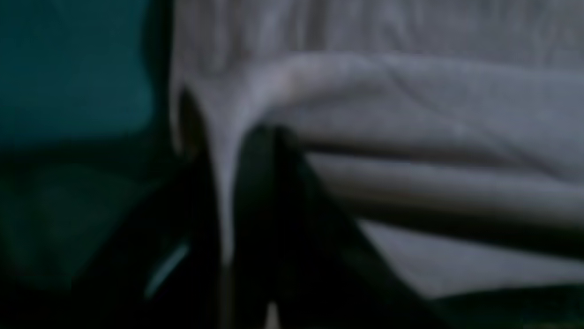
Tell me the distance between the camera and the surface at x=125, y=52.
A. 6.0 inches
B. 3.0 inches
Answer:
A. 6.0 inches
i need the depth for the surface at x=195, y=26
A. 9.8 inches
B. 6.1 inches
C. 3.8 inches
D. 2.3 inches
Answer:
B. 6.1 inches
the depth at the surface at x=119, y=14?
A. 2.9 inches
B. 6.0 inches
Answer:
B. 6.0 inches
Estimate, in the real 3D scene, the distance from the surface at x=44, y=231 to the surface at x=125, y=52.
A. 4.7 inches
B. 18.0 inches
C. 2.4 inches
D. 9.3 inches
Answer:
C. 2.4 inches
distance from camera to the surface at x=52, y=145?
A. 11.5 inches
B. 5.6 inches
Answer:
B. 5.6 inches
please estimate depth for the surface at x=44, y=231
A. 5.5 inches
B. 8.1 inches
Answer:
A. 5.5 inches
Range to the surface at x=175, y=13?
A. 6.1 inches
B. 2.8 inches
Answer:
A. 6.1 inches
